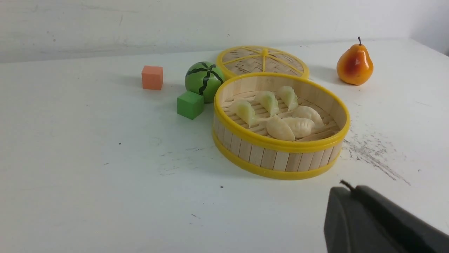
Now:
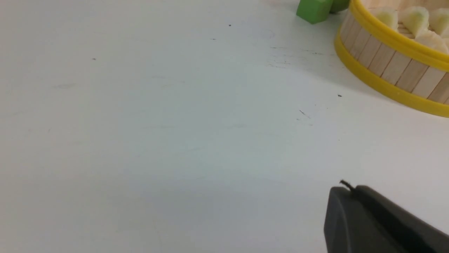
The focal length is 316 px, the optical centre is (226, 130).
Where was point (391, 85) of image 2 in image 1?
[258, 167]
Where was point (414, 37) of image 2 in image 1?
[269, 116]
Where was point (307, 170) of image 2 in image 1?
out of view
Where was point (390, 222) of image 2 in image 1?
on the gripper
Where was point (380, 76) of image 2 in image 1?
[248, 162]
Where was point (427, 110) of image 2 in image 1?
[287, 179]
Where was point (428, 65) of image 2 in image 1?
[276, 150]
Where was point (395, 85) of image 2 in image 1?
[261, 166]
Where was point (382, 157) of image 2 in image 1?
[259, 236]
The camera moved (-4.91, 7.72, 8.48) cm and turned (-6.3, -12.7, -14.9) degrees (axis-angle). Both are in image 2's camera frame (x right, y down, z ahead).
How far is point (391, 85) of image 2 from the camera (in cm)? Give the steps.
Match in image 1: (258, 167)
Lens distortion: small
With the camera's turn undone = (258, 167) rotated by (6.3, 12.7, 14.9) degrees = (324, 150)
Parallax in x = 324 − 391 = -67 px
Pixels from centre = 324 − 226 = 98 px
Depth = (focal length × move right − pixels from centre × move ahead) / parallax = (316 × (-4.91) − 98 × 8.48) / (-67) = (-1551.56 − 831.04) / (-67) = -2382.6 / (-67) = 35.6 cm
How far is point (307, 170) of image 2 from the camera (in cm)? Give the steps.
Match in image 1: out of view, so can't triangulate
Depth by eye ≈ 26.8 cm
